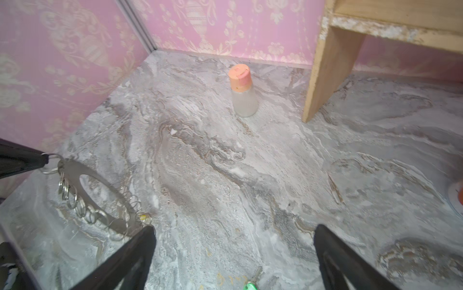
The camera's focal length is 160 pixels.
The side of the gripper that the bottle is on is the right.
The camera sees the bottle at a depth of 370mm.
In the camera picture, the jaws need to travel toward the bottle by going up.
